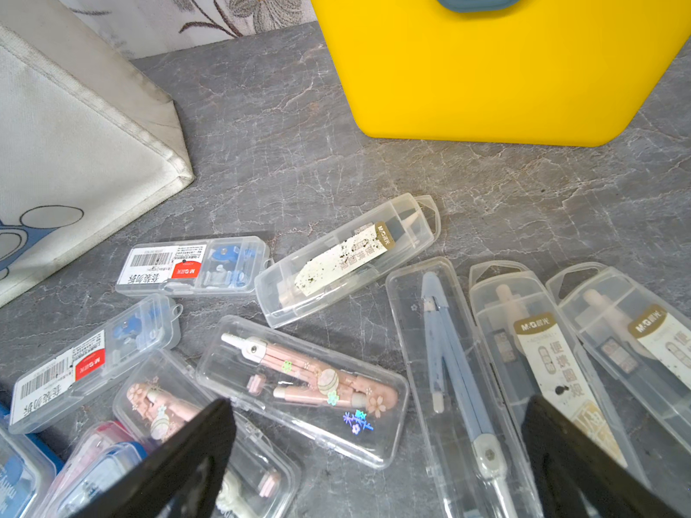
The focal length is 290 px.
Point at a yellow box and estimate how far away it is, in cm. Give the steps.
Position in the image: (541, 71)
Endpoints: (338, 73), (662, 73)
Size in the image = 662 - 338 = 324 px
Real size ≈ 19.2 cm
Depth = focal length × real size / size in the image = 290 × 19.2 / 324 = 17.2 cm
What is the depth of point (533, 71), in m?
0.170
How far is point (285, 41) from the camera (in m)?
0.367
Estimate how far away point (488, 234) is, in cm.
20.3
